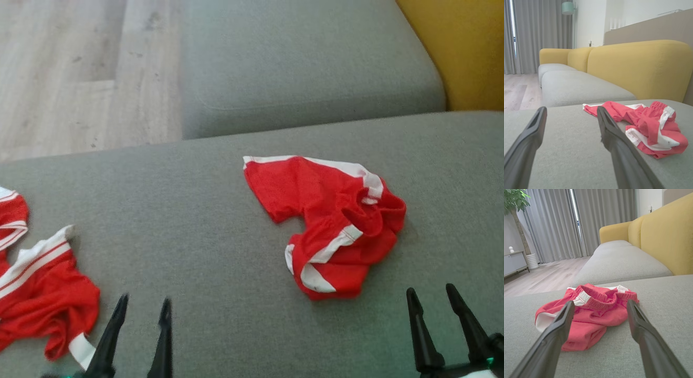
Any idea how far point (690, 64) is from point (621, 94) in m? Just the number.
0.470

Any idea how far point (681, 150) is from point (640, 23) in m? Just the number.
1.376

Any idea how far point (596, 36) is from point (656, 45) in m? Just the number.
1.555

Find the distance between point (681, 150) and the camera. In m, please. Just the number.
0.279

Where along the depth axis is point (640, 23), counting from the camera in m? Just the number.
1.370

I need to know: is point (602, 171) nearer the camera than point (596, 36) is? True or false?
True.

